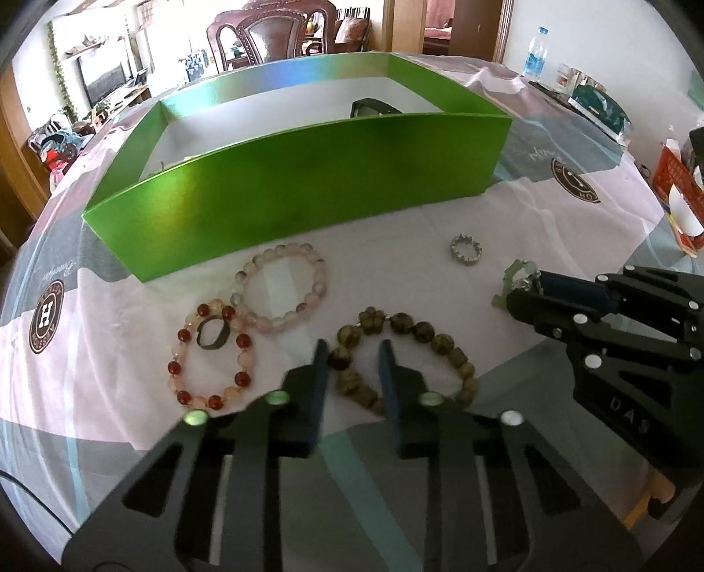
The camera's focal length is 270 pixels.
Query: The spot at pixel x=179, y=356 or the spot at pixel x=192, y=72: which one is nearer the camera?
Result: The spot at pixel x=179, y=356.
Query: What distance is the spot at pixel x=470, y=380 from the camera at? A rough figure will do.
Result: 0.12 meters.
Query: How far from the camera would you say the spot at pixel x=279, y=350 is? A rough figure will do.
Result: 0.13 meters.
